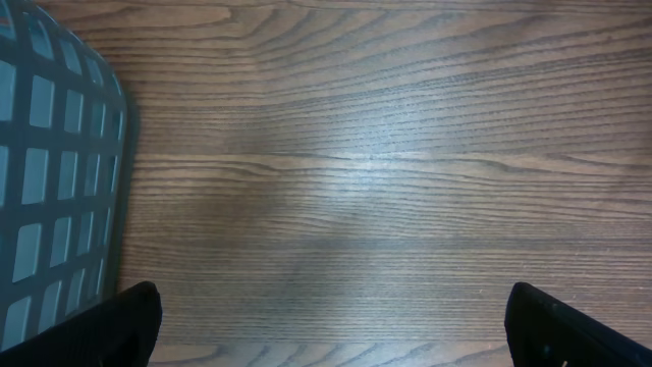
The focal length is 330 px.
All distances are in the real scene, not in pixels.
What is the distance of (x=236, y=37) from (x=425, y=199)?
0.689 feet

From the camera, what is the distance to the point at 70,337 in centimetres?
6.6

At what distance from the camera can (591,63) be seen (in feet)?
0.933

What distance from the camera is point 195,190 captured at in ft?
0.914

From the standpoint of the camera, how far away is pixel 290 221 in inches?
11.08

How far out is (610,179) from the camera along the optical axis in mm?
288

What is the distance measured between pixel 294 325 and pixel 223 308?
0.206 ft

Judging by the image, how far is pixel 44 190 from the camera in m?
0.162

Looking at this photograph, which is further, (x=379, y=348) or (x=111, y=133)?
(x=379, y=348)

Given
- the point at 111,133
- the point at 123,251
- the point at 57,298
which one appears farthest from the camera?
the point at 123,251

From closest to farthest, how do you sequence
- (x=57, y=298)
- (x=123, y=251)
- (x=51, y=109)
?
(x=51, y=109)
(x=57, y=298)
(x=123, y=251)

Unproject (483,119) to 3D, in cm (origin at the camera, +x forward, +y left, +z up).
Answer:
(28.3, -13.4, 5.6)

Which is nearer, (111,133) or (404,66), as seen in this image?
(111,133)

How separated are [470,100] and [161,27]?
0.268m

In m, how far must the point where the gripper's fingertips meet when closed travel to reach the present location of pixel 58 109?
0.168

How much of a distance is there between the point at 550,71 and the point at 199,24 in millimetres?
303

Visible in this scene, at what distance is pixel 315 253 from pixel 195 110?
0.157 meters

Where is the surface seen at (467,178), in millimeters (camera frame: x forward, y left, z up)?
(284, -120, 5)

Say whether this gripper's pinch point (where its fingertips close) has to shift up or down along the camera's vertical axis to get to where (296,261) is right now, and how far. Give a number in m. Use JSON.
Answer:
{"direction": "down", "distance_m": 0.032}

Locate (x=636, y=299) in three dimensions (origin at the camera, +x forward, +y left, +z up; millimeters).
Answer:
(291, -274, -102)

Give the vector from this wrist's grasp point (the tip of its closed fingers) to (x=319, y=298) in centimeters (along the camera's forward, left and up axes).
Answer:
(18.9, 0.6, -6.4)

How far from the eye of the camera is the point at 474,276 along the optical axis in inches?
11.29

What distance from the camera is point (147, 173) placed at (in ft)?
0.909

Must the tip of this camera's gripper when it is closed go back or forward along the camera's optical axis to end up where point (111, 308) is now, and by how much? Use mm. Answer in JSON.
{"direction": "back", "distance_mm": 18}

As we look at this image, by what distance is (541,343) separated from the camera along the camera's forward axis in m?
0.072

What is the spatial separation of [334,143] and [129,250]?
0.643ft

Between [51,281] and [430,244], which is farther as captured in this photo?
[430,244]
